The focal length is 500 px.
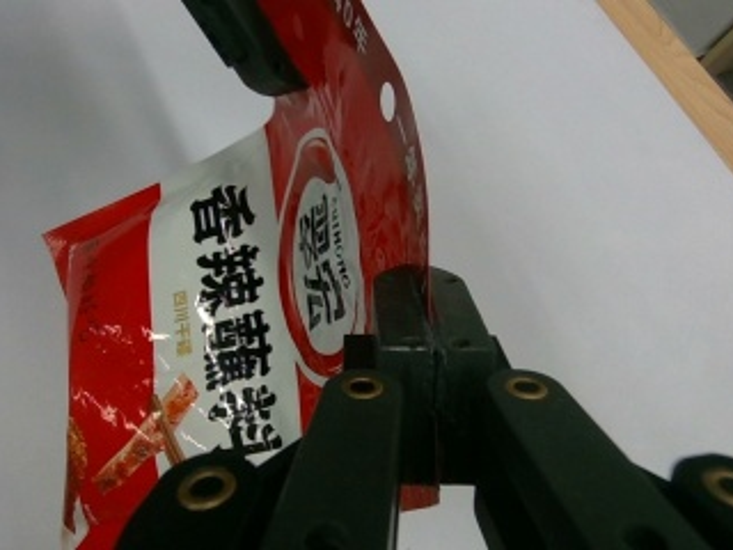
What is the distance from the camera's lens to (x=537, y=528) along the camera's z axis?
5.5 cm

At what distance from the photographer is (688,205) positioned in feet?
1.096

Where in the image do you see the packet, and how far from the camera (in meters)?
(230,310), 0.189 meters

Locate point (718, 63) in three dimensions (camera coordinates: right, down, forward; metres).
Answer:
(0.931, -0.562, 1.298)

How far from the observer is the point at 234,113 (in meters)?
0.293

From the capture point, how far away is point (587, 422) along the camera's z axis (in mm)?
63

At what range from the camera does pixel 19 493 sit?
0.658 feet

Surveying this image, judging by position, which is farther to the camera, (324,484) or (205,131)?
(205,131)

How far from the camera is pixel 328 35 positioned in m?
0.130

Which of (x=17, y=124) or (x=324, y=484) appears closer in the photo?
(x=324, y=484)

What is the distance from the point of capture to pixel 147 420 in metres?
0.183

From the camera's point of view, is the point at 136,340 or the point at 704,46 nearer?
the point at 136,340

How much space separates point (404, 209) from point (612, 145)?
0.295 m

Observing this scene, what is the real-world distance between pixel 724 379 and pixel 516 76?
0.235m

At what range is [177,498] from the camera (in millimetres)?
54

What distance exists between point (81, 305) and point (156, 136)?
0.123 metres

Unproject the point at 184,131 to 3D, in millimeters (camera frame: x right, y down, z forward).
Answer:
(-103, -81, 282)

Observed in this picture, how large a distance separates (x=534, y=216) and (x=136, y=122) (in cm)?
24.0
